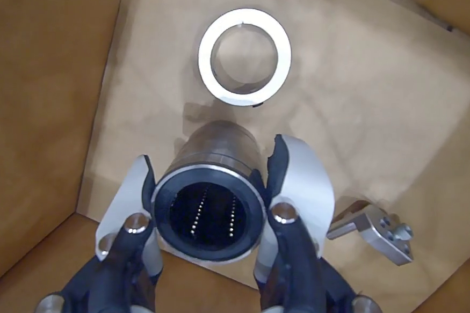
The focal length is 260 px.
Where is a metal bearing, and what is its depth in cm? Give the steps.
Position in the image: (245, 15)
Edge pixels: (244, 8), (244, 105)
Size in the image = 105 - 8 = 97 px
Real size: about 4.9 cm
Distance = focal length * real size / size in the image = 260 * 4.9 / 97 = 13.1 cm
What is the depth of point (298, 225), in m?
0.080
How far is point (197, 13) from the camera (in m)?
0.139
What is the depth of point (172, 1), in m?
0.139
